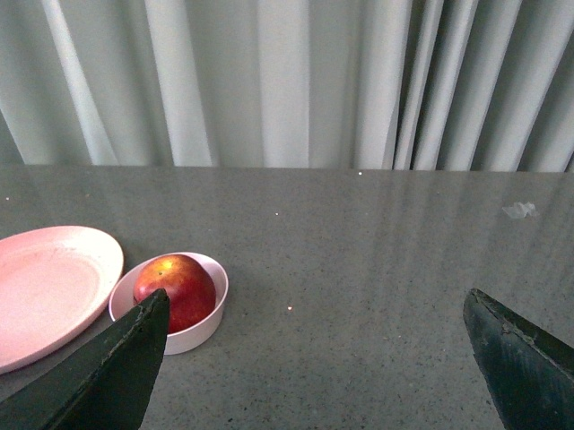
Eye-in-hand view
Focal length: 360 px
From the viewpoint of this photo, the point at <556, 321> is 39.2 cm away.
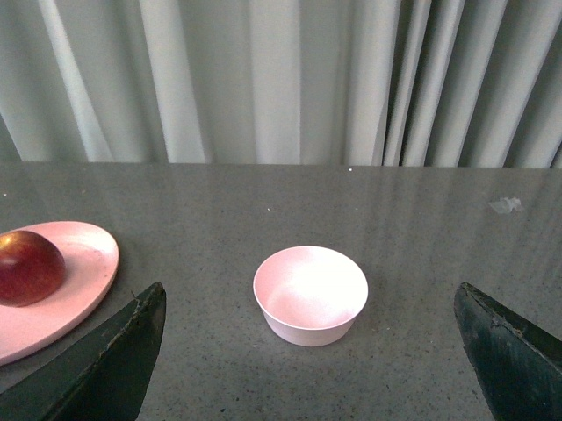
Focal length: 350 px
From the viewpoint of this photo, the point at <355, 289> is 39.2 cm away.
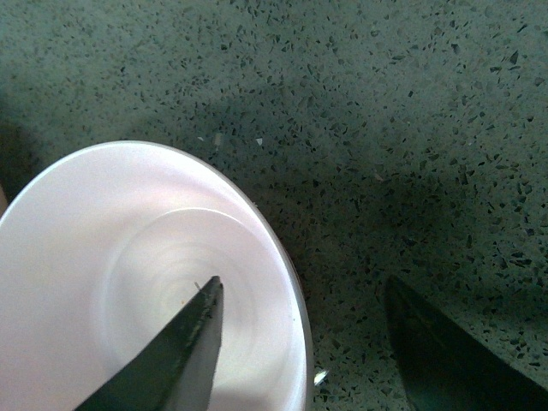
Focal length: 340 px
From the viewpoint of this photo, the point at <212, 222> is 13.6 cm away.
